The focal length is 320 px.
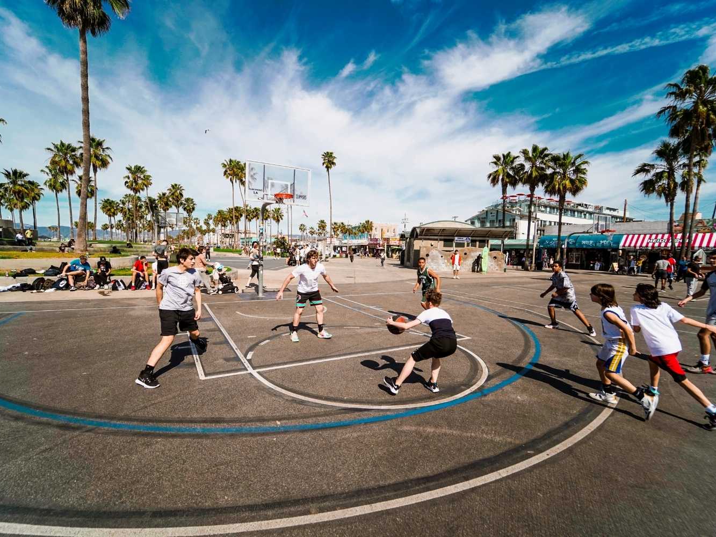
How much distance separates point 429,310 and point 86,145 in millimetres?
25574

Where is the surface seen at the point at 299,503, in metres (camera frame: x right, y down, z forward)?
(-0.51, 2.04, 2.79)

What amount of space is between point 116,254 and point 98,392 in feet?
70.4

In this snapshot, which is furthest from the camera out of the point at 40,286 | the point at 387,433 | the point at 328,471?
the point at 40,286

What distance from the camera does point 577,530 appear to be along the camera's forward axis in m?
2.61

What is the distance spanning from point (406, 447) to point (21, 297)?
1643 centimetres

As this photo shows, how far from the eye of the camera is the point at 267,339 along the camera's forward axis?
7656 millimetres

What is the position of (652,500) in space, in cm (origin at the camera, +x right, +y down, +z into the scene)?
(264, 209, 296)

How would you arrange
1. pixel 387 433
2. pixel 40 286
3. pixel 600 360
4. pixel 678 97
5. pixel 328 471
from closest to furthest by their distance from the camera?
1. pixel 328 471
2. pixel 387 433
3. pixel 600 360
4. pixel 40 286
5. pixel 678 97

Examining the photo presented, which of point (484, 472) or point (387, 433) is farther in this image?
point (387, 433)

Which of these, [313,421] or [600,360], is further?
[600,360]

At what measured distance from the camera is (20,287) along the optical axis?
1386 cm

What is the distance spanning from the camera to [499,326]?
380 inches

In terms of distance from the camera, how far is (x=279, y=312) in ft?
35.6

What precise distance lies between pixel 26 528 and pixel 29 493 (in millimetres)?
504

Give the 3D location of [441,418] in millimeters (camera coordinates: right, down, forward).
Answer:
(1098, 1973, 4268)

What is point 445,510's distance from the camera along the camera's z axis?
2.76 m

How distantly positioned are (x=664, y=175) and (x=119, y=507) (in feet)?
142

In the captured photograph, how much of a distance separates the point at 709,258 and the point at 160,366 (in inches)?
416

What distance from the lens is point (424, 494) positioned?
2929 mm

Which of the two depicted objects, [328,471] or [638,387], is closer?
[328,471]

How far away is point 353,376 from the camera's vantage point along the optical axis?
5591mm

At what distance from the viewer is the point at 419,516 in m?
2.70
